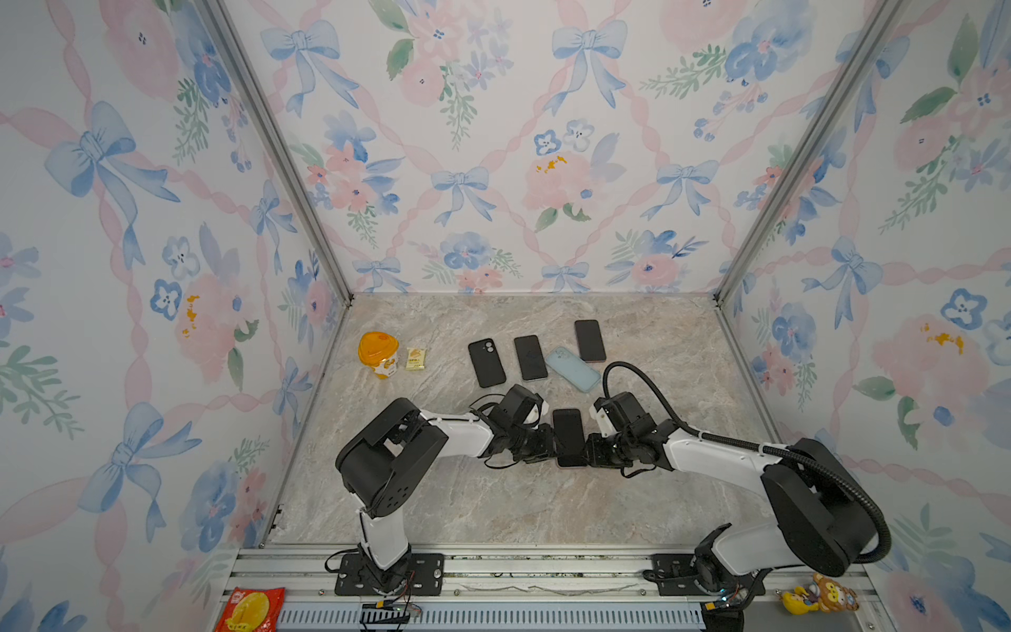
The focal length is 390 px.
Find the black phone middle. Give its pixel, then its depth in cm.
(532, 362), 109.1 cm
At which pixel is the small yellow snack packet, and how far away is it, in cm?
(416, 356), 106.9 cm
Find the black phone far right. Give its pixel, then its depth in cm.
(591, 348), 109.7 cm
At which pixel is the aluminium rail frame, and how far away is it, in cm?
(611, 588), 74.6 cm
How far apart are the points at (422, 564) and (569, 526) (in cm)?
30.4
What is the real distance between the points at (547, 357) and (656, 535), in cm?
48.6
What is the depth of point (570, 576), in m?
0.771
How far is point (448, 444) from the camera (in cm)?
52.1
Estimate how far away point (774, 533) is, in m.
0.515
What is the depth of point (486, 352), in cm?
109.6
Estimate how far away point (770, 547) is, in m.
0.538
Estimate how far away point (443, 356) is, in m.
1.091
